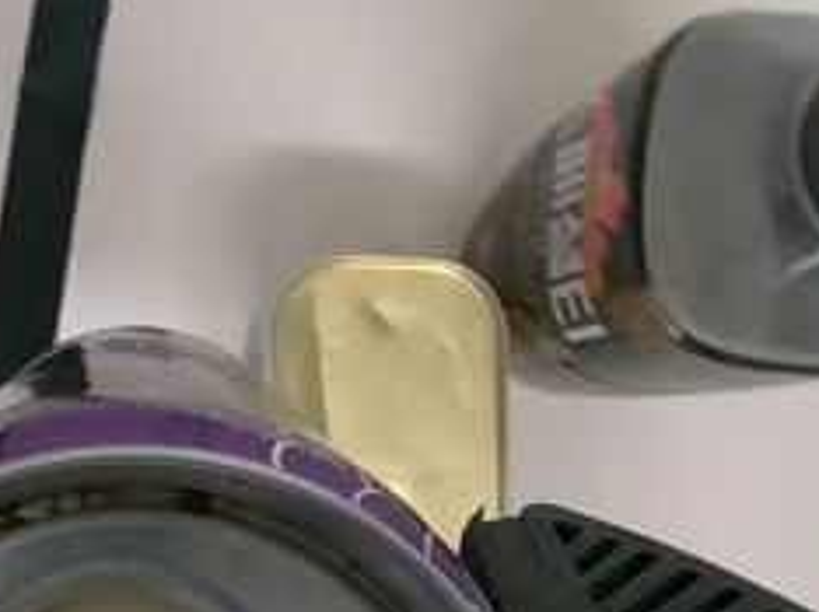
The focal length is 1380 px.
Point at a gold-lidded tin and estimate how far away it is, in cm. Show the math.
Pixel: (383, 344)
Edge pixels: (300, 274), (502, 442)
Span in pixels = √((502 - 300)² + (442 - 274)²) = 263 px
Physical span ≈ 6.0 cm
Depth = focal length × physical span / span in pixels = 1380 × 6.0 / 263 = 31.5 cm
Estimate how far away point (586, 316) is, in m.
0.278
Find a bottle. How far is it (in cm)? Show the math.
Pixel: (764, 211)
Edge pixels: (769, 16), (785, 380)
Span in pixels = √((785 - 769)² + (380 - 16)²) = 364 px
Physical span ≈ 6.5 cm
Depth = focal length × physical span / span in pixels = 1380 × 6.5 / 364 = 24.6 cm
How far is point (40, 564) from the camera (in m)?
0.087
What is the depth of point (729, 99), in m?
0.239
